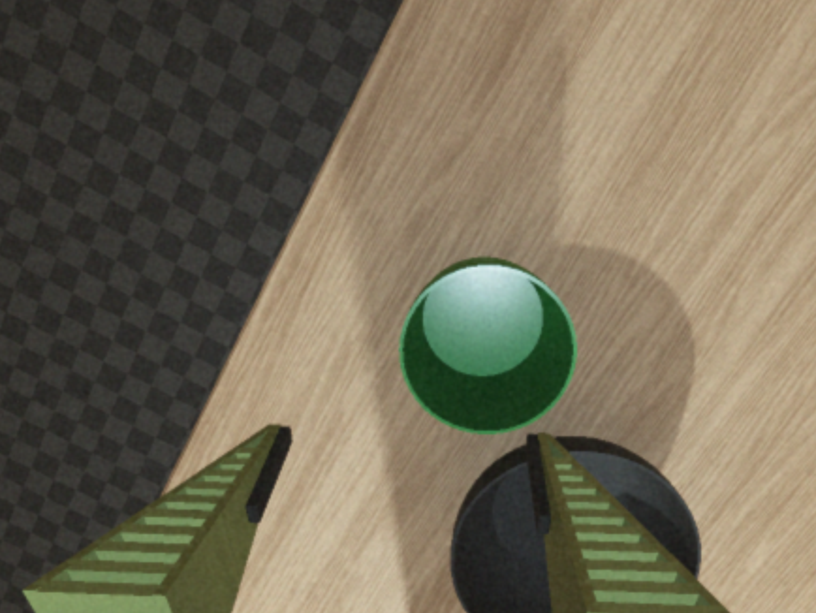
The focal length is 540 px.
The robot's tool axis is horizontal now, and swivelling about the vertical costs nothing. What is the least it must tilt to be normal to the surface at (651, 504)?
43 degrees
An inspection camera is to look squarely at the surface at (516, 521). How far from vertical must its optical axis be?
0 degrees
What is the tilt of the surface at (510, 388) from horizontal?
83 degrees
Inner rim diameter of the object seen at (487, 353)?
6.6 centimetres
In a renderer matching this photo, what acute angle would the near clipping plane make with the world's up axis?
75 degrees
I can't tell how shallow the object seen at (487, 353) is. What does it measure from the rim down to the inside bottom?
5.0 centimetres
